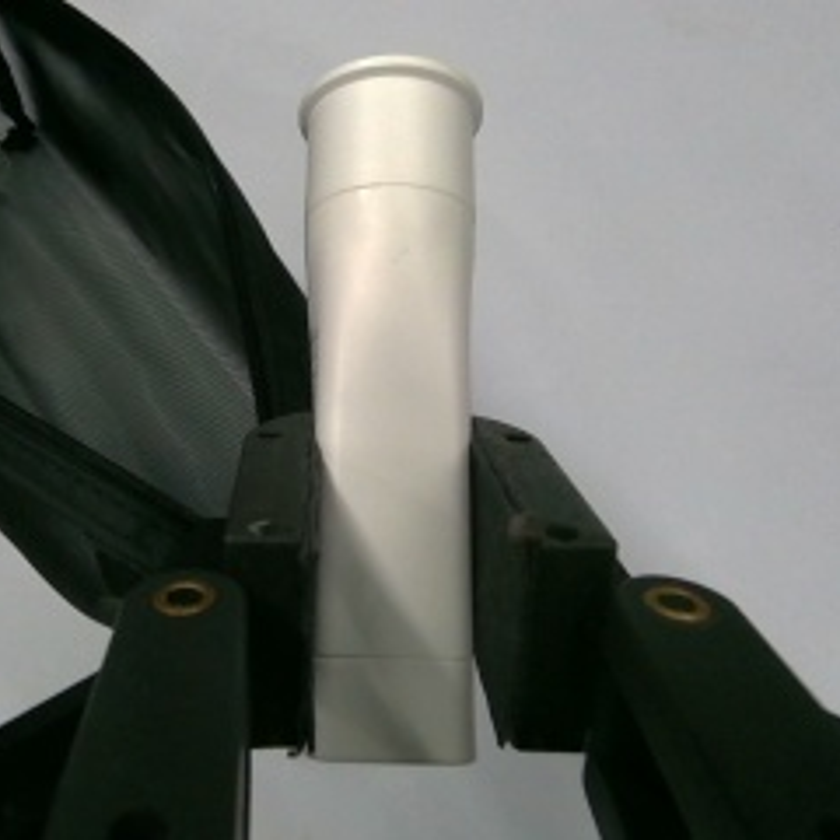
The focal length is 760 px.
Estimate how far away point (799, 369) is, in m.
0.219
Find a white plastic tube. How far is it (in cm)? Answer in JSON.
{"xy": [390, 113], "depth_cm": 11.4}
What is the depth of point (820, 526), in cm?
19.9
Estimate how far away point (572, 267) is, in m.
0.238
